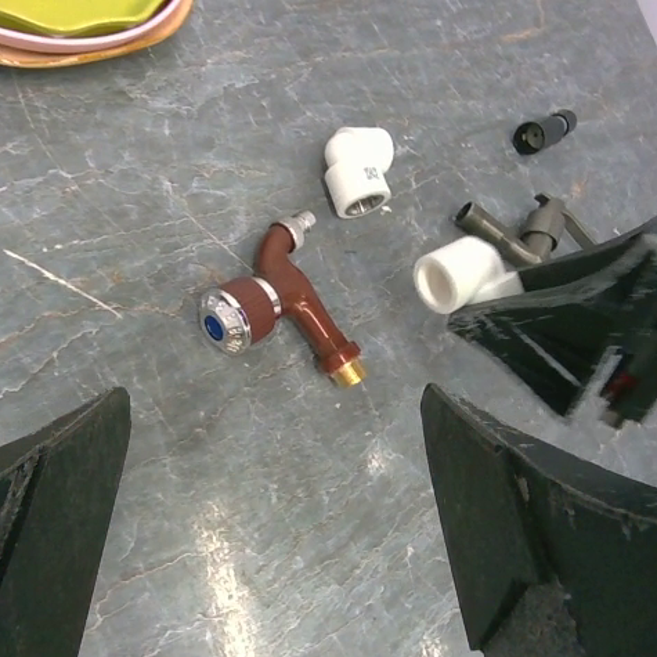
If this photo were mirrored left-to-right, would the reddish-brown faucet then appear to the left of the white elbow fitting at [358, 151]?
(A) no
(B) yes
A
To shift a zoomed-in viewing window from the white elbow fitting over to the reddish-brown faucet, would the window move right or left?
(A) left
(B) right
A
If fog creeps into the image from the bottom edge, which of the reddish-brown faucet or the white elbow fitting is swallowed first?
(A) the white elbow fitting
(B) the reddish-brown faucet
B
